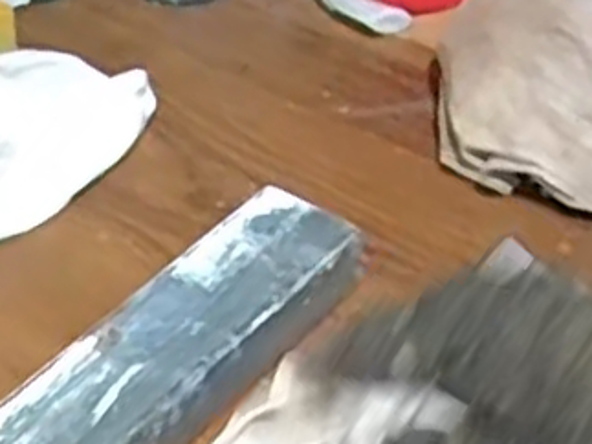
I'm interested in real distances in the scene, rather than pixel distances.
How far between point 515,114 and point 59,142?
0.245 m

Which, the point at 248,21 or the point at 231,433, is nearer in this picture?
the point at 231,433

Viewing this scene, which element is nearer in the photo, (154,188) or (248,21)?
(154,188)

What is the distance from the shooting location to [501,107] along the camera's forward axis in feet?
2.046

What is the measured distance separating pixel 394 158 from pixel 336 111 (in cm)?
5.9

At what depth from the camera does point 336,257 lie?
1.777 feet

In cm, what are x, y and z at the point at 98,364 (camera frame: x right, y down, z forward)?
(-8.4, 6.1, 48.6)

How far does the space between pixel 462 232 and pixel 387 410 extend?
21.9cm

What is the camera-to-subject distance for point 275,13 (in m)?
0.789

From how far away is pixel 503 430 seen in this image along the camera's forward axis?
1.234 feet

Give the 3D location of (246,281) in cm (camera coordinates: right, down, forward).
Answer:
(-2.3, 2.7, 52.4)

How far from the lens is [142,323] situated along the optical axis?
505 millimetres

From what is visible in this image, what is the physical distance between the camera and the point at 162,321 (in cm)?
50.6

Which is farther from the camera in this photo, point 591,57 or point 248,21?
point 248,21

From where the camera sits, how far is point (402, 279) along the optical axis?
585 millimetres

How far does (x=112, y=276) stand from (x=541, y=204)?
0.741 ft

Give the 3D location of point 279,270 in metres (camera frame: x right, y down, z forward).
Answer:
(-0.008, 0.022, 0.532)

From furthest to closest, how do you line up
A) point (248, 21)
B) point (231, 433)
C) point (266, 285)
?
point (248, 21), point (266, 285), point (231, 433)

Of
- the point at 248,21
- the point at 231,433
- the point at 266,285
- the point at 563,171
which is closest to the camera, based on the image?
the point at 231,433

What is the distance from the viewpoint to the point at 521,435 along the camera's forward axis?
14.73 inches

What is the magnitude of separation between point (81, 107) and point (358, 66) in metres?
0.179

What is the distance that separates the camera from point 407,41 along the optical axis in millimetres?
742
